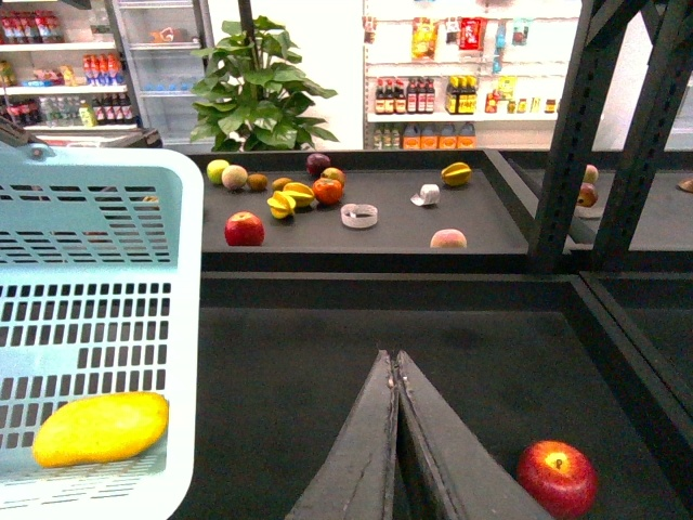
Give me the depth of the basket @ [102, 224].
41.9 centimeters
lateral offset of the basket from the gripper fingers?
left 24.9 centimeters
